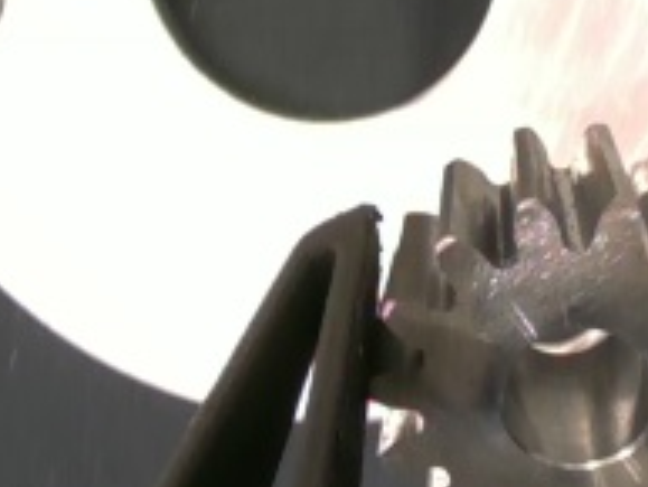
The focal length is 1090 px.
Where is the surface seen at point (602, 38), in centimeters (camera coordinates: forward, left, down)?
(14.8, -3.9, -2.8)

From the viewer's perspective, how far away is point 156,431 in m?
0.178

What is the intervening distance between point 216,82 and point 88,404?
5.6cm

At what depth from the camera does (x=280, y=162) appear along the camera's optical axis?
0.160m

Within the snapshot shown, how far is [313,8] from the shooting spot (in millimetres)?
158

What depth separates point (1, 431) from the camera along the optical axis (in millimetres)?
183

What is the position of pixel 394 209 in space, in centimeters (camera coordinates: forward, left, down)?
(15.8, -1.1, -0.5)

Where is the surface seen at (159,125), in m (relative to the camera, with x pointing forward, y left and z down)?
(0.161, 0.023, -0.017)

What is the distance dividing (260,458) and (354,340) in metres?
0.014

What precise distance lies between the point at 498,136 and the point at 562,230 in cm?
5.2

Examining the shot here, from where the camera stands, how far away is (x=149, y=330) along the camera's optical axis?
0.168 meters

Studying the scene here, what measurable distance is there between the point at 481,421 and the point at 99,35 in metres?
0.084

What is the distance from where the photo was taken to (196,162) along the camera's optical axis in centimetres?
16.2

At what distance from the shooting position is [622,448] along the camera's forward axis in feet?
0.352

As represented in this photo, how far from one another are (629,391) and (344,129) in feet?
0.210

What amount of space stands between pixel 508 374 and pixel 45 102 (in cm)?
8.7

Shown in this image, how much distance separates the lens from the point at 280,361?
9.9 cm

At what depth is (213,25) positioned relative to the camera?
0.161 m
